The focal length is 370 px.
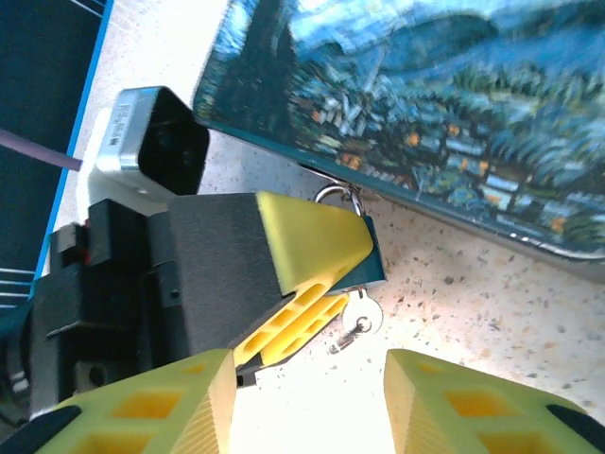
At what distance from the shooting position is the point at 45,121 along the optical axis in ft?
1.867

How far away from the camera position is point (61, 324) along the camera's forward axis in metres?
0.104

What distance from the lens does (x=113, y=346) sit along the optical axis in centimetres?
11.5

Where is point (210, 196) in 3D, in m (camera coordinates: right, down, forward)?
(-0.031, -0.011, 0.121)

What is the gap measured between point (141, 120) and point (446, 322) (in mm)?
150

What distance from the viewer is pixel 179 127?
17.0 cm

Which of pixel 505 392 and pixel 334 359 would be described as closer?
pixel 505 392

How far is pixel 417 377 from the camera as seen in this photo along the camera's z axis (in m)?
0.074

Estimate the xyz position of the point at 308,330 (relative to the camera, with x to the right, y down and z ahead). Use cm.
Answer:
(0.2, 4.1, 15.1)

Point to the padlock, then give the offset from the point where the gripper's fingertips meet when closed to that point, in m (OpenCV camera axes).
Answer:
[374,265], offset (0.023, -0.023, 0.036)

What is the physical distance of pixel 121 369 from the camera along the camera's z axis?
114 millimetres

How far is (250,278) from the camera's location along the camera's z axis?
0.358 ft

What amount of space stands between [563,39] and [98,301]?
0.442 ft

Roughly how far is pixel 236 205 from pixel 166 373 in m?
0.055

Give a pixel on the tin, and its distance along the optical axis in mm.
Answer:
(455, 113), 88 mm

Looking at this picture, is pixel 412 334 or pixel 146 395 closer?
pixel 146 395

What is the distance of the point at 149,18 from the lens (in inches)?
17.27

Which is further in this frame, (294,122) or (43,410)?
(294,122)

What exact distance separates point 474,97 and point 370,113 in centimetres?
2.7
